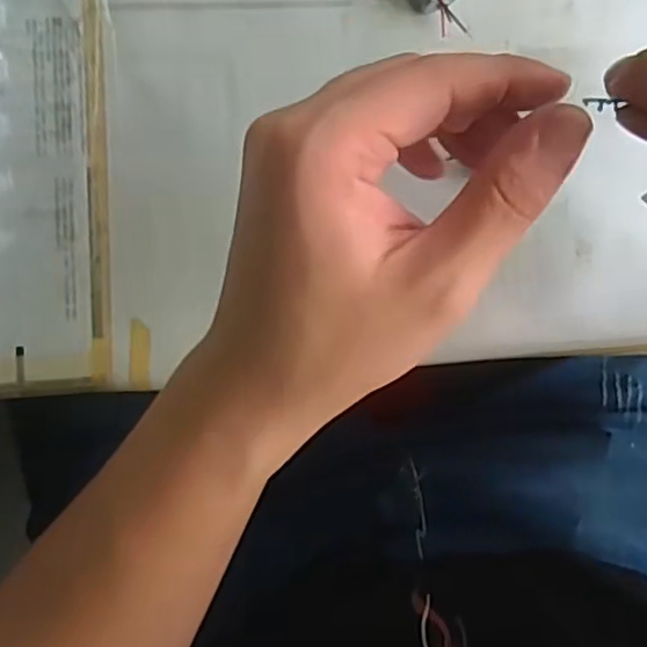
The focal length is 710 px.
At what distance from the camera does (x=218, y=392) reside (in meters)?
0.22

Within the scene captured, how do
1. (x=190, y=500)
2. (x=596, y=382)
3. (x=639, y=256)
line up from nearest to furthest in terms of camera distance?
(x=190, y=500) → (x=639, y=256) → (x=596, y=382)

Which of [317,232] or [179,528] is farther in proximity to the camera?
[179,528]

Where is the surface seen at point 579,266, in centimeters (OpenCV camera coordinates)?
(11.5, -2.6, 30.7)

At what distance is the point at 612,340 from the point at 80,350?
0.23 m

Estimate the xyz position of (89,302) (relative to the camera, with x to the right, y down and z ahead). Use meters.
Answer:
(-0.095, -0.011, 0.313)

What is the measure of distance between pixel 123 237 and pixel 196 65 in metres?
0.08

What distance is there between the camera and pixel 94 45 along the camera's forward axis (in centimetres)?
30.6

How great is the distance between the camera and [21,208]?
31.0cm

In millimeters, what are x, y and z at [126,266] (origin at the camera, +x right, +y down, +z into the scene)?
(-81, -25, 311)

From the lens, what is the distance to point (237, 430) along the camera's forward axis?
21.7 cm

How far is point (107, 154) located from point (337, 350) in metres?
0.17

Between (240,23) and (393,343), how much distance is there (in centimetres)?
18.5

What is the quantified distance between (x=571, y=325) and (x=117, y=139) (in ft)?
0.70

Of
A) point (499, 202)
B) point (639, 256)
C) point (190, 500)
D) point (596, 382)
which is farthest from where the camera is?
point (596, 382)

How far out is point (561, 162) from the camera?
0.19 meters

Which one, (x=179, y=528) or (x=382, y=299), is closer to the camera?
(x=382, y=299)

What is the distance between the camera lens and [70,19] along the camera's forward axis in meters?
0.31

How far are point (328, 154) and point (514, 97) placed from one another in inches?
2.45

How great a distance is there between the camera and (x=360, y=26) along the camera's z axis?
308mm

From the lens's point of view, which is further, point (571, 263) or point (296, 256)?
point (571, 263)

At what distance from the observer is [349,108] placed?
0.18 meters

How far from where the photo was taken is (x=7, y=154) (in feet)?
1.02
